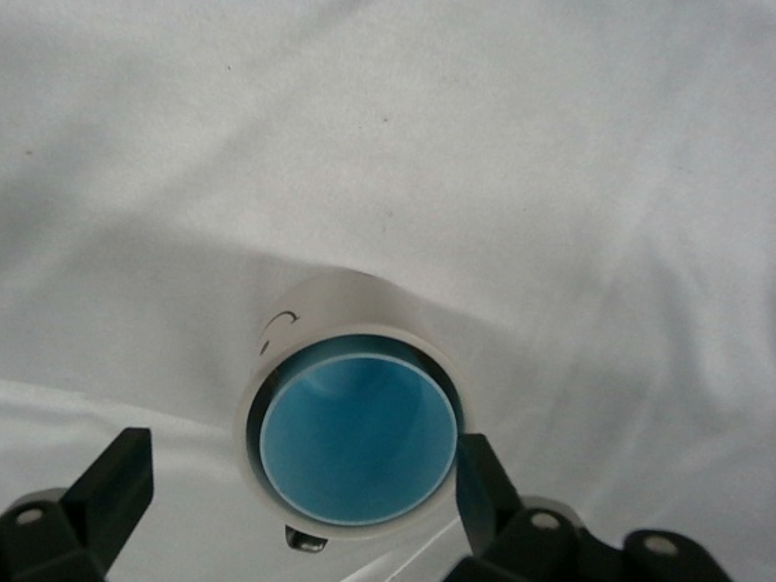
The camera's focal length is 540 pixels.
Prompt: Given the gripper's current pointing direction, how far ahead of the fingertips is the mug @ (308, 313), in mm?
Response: 64

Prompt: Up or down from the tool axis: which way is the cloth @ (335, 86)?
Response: up

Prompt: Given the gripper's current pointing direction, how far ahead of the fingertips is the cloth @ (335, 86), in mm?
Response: 101

